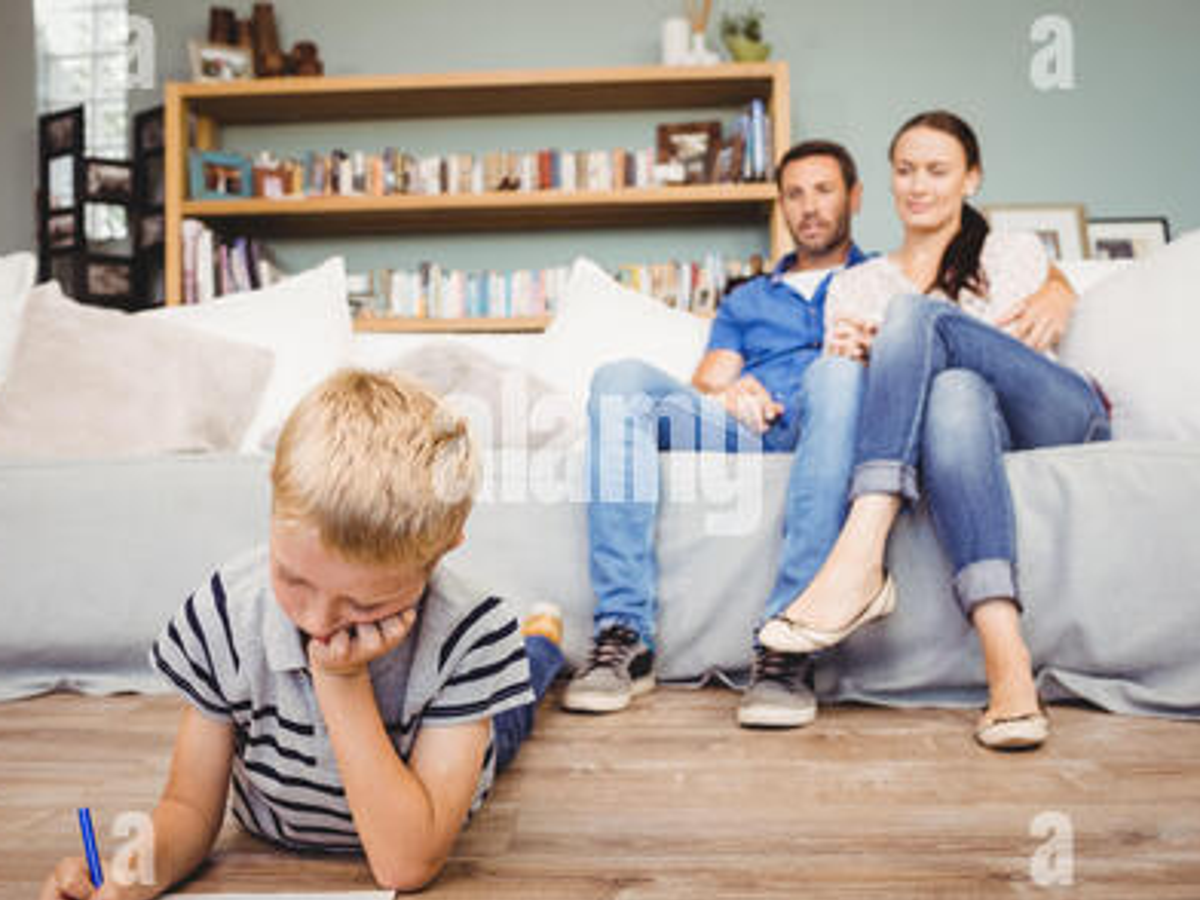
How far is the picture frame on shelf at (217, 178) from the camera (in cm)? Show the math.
Edge pixels: (188, 175), (253, 175)
Actual size ~ 23.3 cm
Size in the image = 253 - 188 = 65 px
Focal length ~ 1000 px
Depth = focal length * actual size / size in the image = 1000 * 23.3 / 65 = 358.5 cm
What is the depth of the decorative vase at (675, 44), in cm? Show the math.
Edge pixels: (675, 17), (675, 65)
Actual size ~ 16.8 cm
Size in the image = 65 - 17 = 48 px
Depth = focal length * actual size / size in the image = 1000 * 16.8 / 48 = 350.0 cm
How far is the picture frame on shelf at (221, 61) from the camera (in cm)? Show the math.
Edge pixels: (188, 60), (252, 60)
Actual size ~ 23.1 cm
Size in the image = 252 - 188 = 64 px
Depth = focal length * actual size / size in the image = 1000 * 23.1 / 64 = 360.9 cm
